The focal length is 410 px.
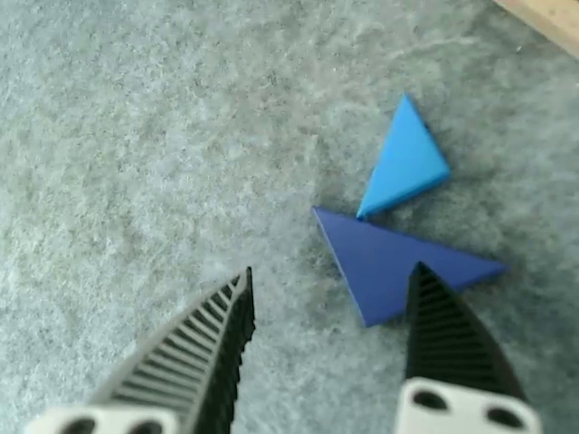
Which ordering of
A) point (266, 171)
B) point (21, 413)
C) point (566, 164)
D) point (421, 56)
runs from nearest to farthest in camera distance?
point (566, 164), point (421, 56), point (266, 171), point (21, 413)

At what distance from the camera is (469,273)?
12.8 cm

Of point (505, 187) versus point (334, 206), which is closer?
point (505, 187)

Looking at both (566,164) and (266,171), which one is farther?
(266,171)

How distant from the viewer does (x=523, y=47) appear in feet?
0.457

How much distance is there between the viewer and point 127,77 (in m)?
0.220

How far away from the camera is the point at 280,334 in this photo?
0.160 metres

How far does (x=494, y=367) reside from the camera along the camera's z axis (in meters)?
0.082

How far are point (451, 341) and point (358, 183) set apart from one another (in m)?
0.078

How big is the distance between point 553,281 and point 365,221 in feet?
0.200

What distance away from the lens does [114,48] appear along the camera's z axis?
8.97 inches

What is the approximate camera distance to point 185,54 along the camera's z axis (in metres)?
0.205

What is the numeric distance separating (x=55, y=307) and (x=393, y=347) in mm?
175

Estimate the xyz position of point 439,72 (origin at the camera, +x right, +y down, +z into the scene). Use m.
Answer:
(0.055, -0.054, 0.150)

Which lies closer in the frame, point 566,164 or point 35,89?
point 566,164

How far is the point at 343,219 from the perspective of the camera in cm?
14.8

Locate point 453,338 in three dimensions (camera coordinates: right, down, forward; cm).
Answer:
(3.7, 2.6, 9.1)

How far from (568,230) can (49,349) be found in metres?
0.236

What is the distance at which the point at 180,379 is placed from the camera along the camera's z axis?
0.084 meters

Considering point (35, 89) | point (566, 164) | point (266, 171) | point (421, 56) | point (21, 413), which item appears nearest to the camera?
point (566, 164)

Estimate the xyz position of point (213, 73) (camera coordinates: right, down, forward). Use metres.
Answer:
(-0.035, -0.070, 0.195)

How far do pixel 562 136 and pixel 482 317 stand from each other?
0.063 metres

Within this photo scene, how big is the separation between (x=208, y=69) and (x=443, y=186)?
0.404 feet
